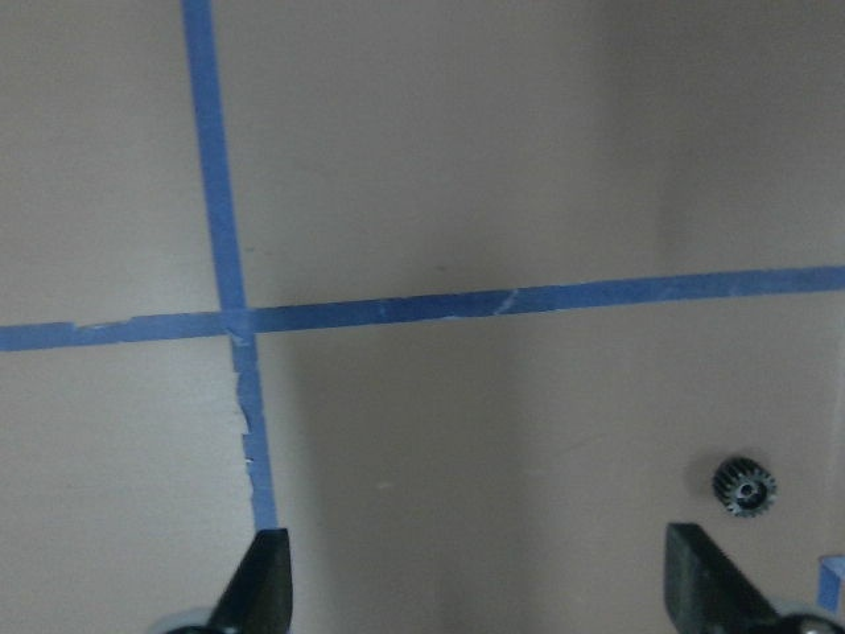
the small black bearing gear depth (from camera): 9.8 inches
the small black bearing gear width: 1.1 inches
